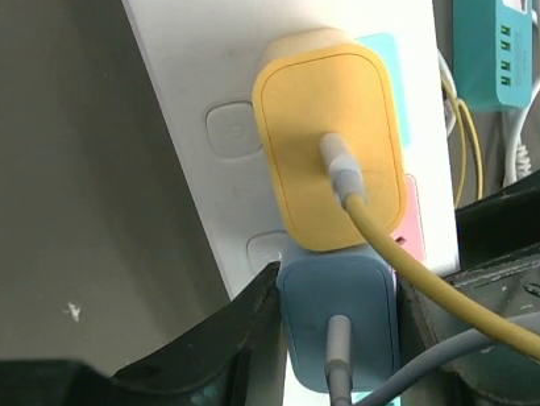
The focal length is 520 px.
Depth of the spot at pixel <505, 86> from the viewer?
0.302 m
Say the depth of the spot at pixel <215, 16>.
0.131 m
What's the depth of the spot at pixel <472, 164> in this frame?
0.339 m
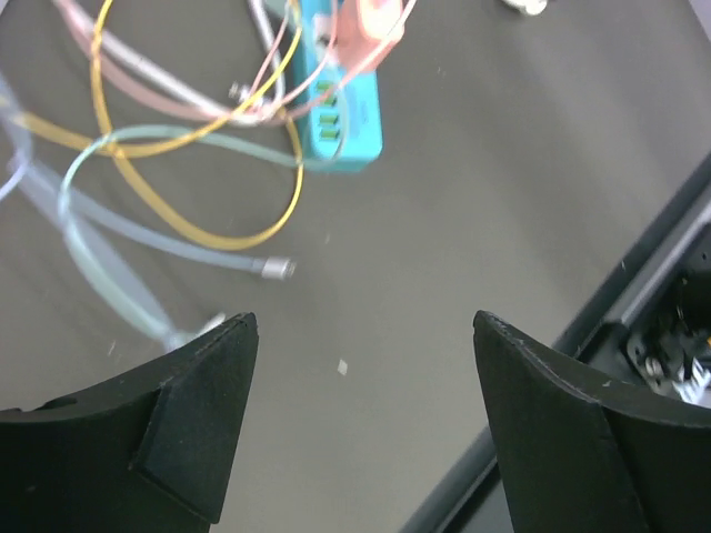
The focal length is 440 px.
Depth of the spot at pixel <526, 228> from the viewer?
0.363 m
Say the depth of the spot at pixel <444, 231>.
0.333 m
What's the depth of the spot at pixel <470, 358> in this frame?
0.335 m
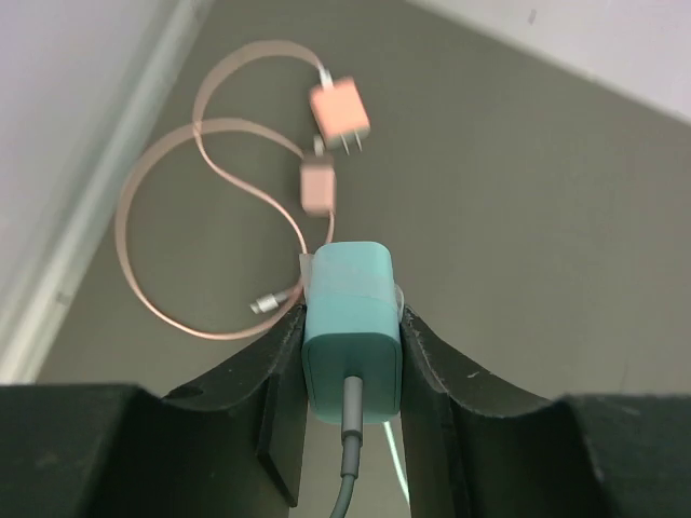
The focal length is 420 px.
Depth of the spot at pixel <120, 192> from the viewer?
0.357 m
Say the depth of the spot at pixel <116, 295>.
0.347 m
What's the depth of the spot at pixel <124, 186> in this frame?
0.358 m
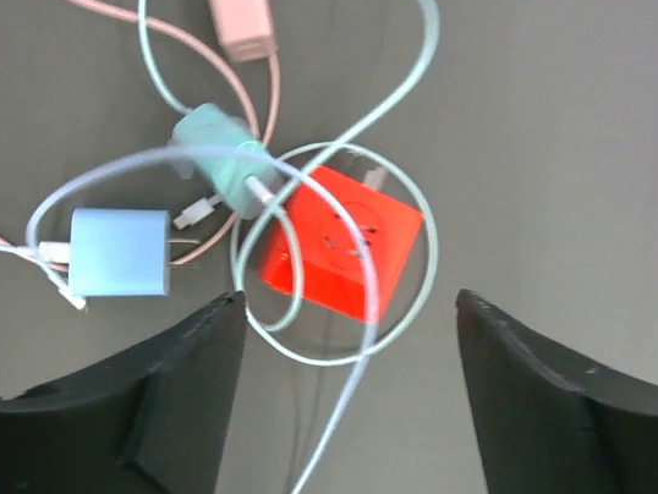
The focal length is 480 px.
Depth of the spot at pixel <510, 376> from the viewer?
0.102 m
Say the depth of the spot at pixel <508, 333>.
0.106 m
What's the depth of the spot at pixel <387, 84> in this frame?
0.284 m
